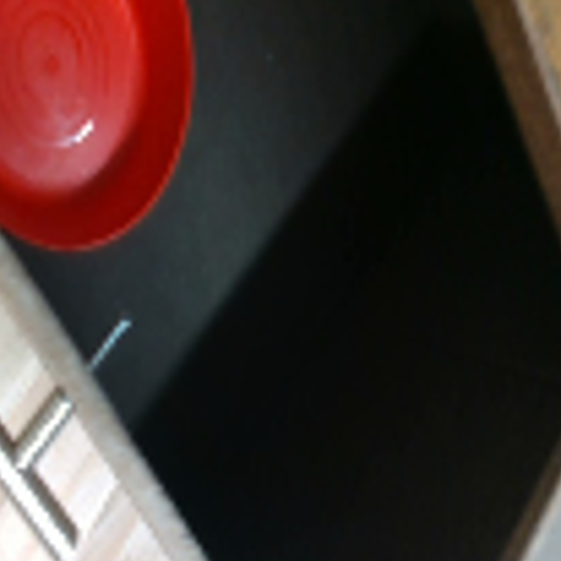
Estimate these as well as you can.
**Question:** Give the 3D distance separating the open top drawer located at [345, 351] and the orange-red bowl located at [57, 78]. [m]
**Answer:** The open top drawer located at [345, 351] and the orange-red bowl located at [57, 78] are 0.183 meters apart.

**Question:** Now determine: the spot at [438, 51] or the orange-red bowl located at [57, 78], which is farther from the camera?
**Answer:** Given the spot at [438, 51] and the orange-red bowl located at [57, 78], the farther one from the lens is the spot at [438, 51].

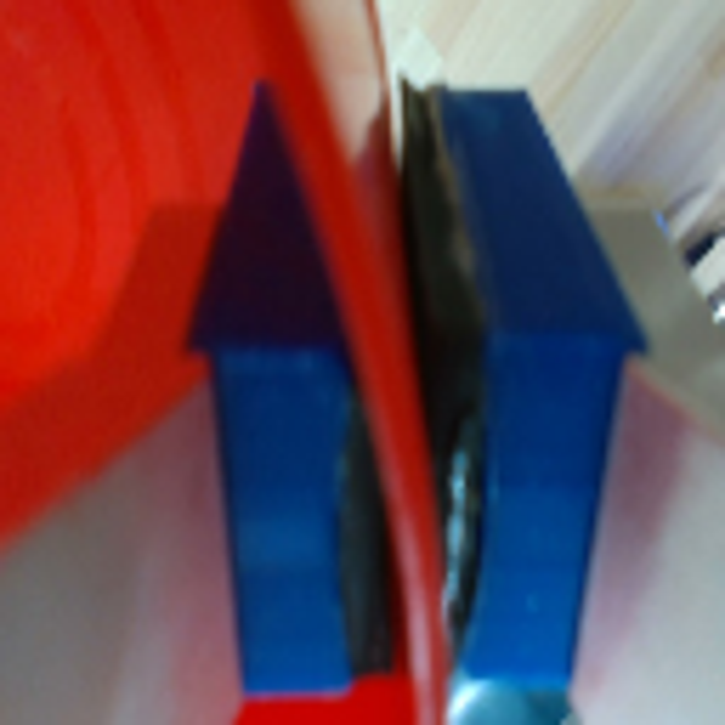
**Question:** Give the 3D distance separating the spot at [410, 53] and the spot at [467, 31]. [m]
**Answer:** The spot at [410, 53] and the spot at [467, 31] are 0.048 meters apart.

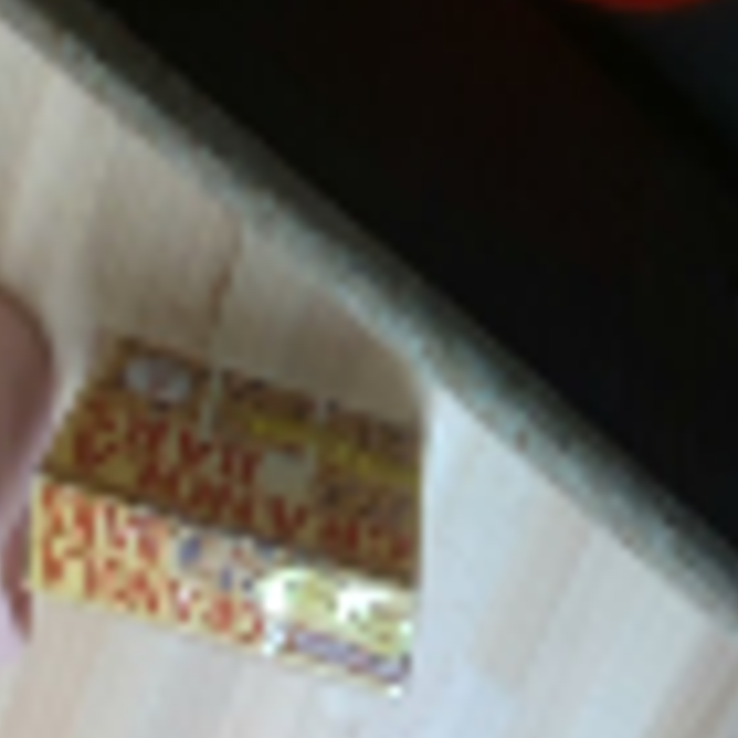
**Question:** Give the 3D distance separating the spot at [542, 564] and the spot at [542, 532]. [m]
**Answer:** The spot at [542, 564] and the spot at [542, 532] are 0.011 meters apart.

